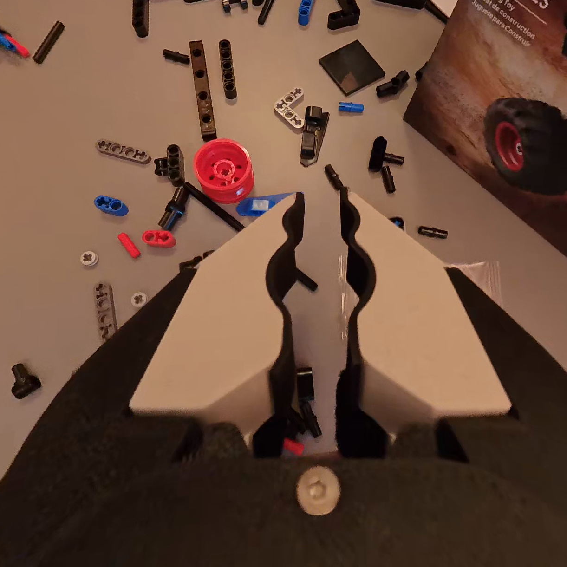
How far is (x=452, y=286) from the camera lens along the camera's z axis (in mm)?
86

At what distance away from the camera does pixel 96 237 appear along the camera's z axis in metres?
0.214

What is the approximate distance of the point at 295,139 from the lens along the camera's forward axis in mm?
221

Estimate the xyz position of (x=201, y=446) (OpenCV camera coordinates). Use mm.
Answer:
(-13, 26, 68)

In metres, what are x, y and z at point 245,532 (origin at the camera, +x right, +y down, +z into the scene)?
(-0.004, 0.029, 0.051)

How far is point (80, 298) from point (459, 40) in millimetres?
226

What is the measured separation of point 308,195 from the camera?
0.706 ft

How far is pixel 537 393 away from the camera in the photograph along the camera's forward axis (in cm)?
6.5

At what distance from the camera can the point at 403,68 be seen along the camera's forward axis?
22.7 centimetres

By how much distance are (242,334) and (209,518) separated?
3.3 centimetres

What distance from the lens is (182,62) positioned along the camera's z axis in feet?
0.756

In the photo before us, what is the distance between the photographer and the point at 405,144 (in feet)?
0.717

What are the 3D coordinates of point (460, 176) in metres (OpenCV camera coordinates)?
(0.111, -0.067, 0.214)

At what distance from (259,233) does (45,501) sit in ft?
0.227

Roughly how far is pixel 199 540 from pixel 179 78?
24.7cm

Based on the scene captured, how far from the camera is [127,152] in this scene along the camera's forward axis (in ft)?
0.720
